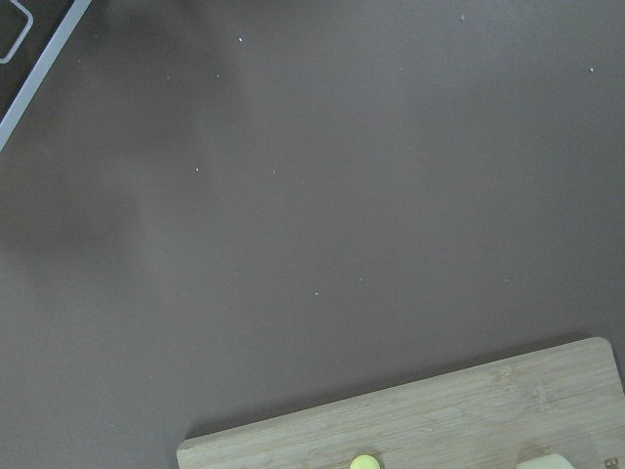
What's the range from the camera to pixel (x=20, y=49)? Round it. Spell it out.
thirty-four centimetres

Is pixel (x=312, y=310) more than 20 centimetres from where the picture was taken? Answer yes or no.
yes

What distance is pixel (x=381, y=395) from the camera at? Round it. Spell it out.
thirty-three centimetres

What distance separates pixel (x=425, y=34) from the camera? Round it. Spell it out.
thirty-six centimetres

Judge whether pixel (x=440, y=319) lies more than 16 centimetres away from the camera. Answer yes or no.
yes

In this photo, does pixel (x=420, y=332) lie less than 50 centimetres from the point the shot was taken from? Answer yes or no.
yes

